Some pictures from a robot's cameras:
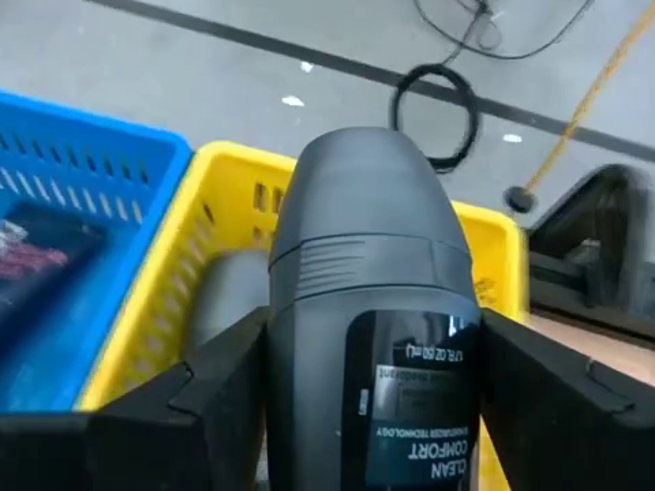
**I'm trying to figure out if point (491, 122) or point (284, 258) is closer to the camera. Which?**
Point (284, 258)

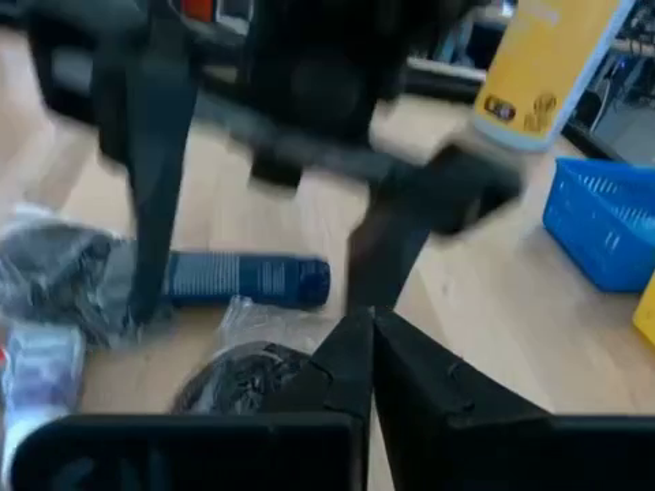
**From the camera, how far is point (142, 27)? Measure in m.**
0.13 metres

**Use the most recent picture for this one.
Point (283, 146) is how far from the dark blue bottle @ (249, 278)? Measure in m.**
0.09 metres

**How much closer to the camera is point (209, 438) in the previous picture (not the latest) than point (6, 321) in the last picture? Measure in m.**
0.13 metres

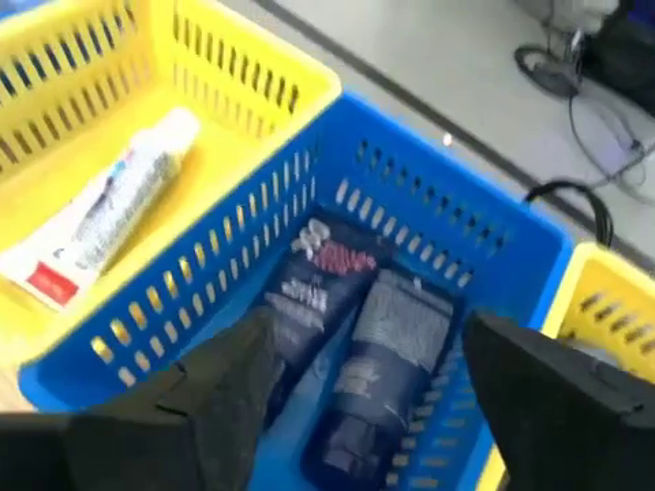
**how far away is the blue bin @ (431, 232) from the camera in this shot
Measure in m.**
0.20 metres

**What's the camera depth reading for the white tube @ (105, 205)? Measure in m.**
0.18 metres

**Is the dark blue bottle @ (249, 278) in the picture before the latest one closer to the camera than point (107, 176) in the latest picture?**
No

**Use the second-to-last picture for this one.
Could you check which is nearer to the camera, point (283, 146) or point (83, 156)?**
Point (283, 146)

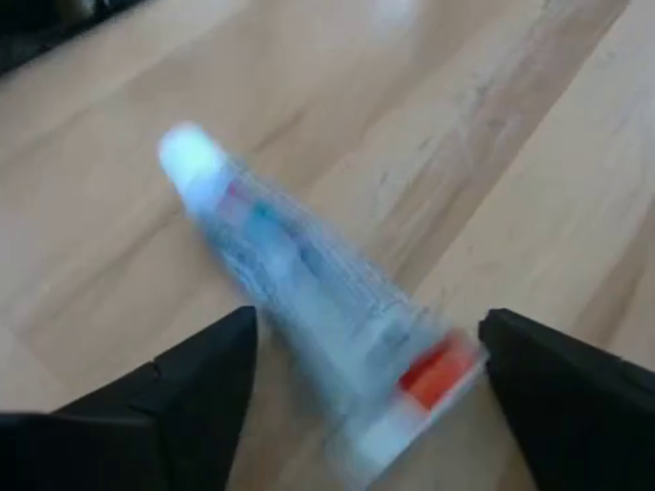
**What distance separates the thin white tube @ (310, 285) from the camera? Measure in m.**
0.10 metres

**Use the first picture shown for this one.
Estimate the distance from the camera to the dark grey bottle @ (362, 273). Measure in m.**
0.08 metres

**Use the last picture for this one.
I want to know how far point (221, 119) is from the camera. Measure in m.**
0.17 metres

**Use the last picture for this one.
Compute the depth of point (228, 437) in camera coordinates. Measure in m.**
0.09 metres

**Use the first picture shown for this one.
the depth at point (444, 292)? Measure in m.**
0.09 metres

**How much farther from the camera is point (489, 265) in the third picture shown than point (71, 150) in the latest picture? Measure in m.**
0.03 metres

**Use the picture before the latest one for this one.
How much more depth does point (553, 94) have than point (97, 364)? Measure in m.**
1.83 metres

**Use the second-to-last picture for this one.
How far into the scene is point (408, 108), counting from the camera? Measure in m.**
1.69 metres

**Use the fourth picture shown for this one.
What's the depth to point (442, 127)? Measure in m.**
0.16 metres

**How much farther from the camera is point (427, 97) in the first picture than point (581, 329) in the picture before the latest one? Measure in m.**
1.33 metres

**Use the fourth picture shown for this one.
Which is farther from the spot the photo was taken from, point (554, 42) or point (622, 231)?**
Point (554, 42)

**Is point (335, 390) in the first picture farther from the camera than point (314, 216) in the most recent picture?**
No

